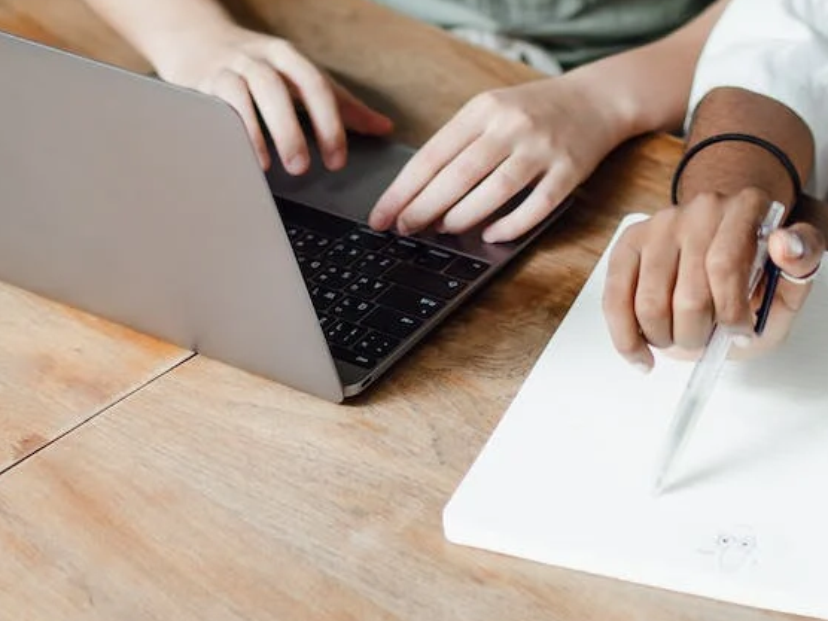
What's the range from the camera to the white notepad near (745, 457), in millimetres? 1381 millimetres.
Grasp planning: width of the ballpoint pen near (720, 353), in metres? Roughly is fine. 0.01 metres.
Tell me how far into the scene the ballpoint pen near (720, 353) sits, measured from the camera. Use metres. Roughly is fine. 1.41 metres.
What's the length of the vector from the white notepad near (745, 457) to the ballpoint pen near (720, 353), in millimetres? 44 millimetres.
